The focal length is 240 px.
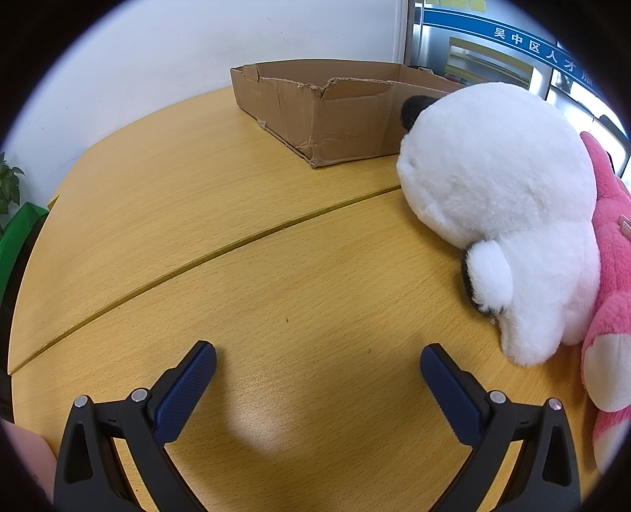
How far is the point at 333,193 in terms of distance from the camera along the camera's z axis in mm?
199

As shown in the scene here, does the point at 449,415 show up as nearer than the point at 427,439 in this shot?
Yes

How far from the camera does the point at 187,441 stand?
0.289 ft

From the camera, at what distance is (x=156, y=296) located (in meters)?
0.139

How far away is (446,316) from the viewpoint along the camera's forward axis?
0.434 ft

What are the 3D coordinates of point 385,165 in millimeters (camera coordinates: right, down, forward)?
(73, -112, 231)

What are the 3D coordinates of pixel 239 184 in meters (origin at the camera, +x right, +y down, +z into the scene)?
(-0.073, -0.082, 0.210)

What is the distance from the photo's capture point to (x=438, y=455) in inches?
3.31

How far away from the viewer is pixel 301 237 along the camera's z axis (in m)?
0.169

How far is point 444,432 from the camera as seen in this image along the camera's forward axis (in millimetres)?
92

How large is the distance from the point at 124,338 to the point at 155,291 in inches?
1.61

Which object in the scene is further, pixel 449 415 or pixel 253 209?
pixel 253 209

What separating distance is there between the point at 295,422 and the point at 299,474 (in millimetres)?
28

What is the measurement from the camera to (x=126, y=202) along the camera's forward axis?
0.682 feet

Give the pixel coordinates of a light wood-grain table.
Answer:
[276,276]

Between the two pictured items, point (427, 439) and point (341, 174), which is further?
point (341, 174)

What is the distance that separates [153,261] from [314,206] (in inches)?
5.38

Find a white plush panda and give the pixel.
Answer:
(501, 205)

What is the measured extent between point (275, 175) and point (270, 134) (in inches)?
4.34
